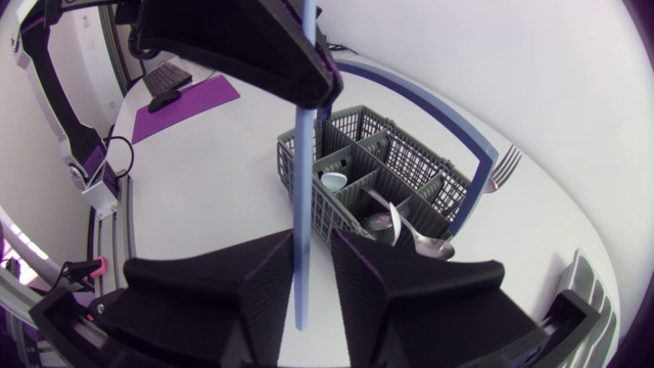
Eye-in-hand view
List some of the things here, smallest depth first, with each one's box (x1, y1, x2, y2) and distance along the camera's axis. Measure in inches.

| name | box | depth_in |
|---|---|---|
| metal spoon | [364, 188, 455, 261] | 6.4 |
| gray cutlery basket | [277, 105, 470, 244] | 11.7 |
| black computer mouse | [148, 89, 181, 112] | 23.7 |
| purple mouse pad | [132, 76, 240, 144] | 25.6 |
| black keyboard | [143, 62, 192, 97] | 30.8 |

